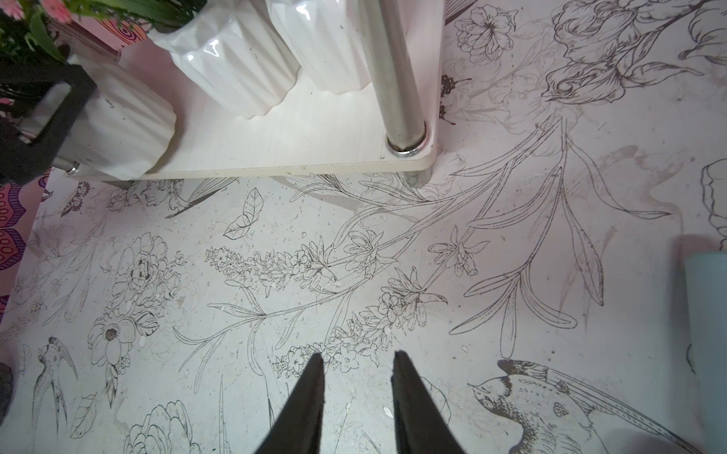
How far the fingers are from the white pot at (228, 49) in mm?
210 mm from the fingertips.
